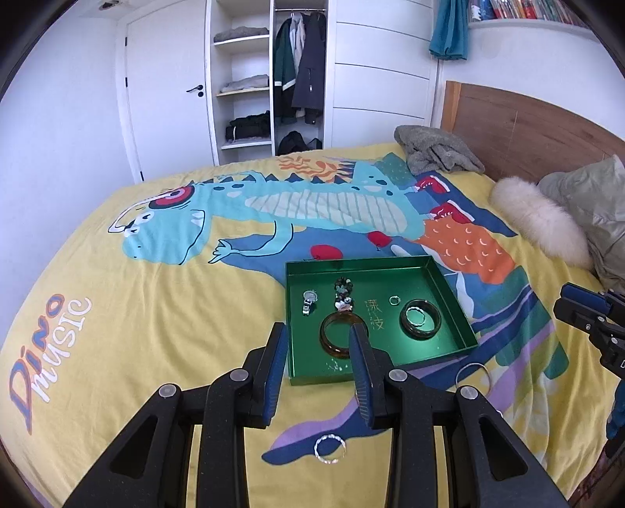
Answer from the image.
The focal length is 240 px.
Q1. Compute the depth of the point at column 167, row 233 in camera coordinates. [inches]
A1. 22.2 in

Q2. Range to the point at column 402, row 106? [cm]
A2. 123.3 cm

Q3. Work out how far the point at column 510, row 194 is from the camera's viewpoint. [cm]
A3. 45.9 cm

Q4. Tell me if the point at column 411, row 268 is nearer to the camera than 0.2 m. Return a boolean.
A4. false

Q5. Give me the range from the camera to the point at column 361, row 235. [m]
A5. 0.544 m

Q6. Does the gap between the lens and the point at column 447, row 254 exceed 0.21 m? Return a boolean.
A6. true

